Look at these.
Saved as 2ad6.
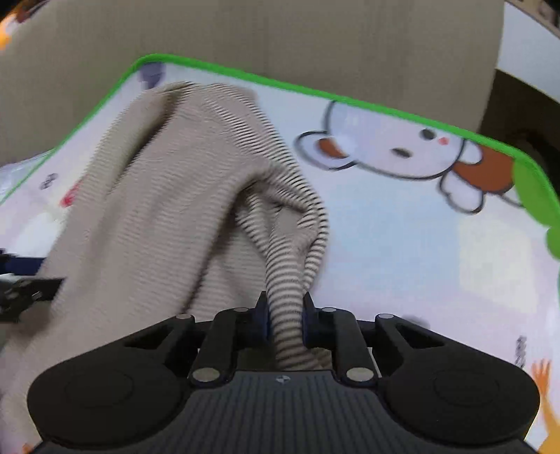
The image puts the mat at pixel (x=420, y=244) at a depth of 17.0 cm.
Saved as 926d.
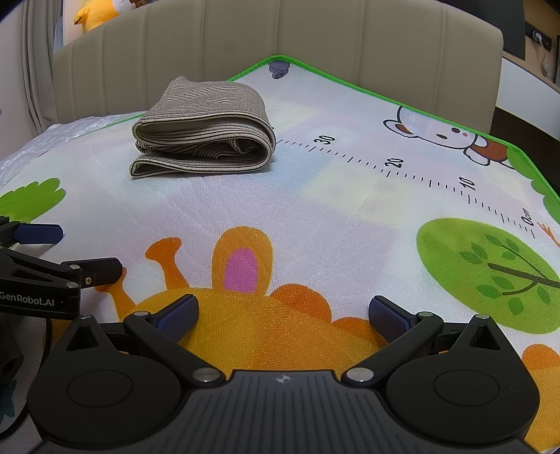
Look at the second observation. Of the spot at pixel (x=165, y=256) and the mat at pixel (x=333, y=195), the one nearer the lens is the spot at pixel (x=165, y=256).
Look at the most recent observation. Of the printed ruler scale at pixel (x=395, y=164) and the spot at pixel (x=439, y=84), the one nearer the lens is the printed ruler scale at pixel (x=395, y=164).
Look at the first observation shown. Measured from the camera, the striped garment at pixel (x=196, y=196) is 14.3 cm away.
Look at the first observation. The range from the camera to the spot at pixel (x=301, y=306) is 11.0 cm.
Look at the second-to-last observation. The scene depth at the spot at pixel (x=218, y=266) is 13.0 cm.
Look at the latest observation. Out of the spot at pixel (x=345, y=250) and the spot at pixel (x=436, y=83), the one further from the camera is the spot at pixel (x=436, y=83).
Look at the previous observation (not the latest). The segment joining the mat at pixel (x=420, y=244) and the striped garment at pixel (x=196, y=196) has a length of 15.0 cm.
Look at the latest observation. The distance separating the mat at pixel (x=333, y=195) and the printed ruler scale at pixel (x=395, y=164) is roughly 13.1 cm.
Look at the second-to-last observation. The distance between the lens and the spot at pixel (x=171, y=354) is 6.4 cm.
